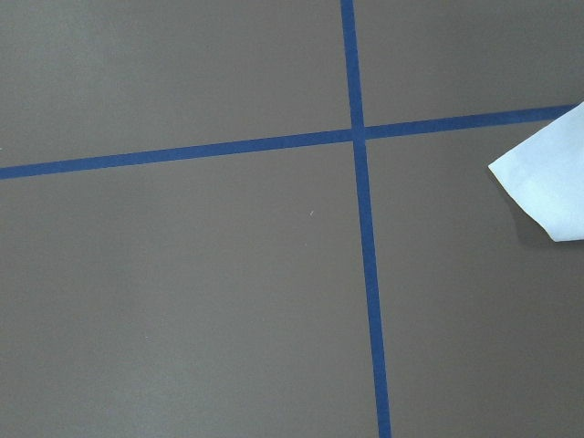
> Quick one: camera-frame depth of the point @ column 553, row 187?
0.324m
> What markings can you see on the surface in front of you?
Two straight blue lines cross each other on the surface.
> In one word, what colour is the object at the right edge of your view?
White
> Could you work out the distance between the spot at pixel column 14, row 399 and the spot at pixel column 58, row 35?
0.325m
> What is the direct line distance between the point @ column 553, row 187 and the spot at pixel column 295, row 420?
0.276m
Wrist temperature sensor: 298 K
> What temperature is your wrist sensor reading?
298 K
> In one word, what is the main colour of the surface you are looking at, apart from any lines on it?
Grey
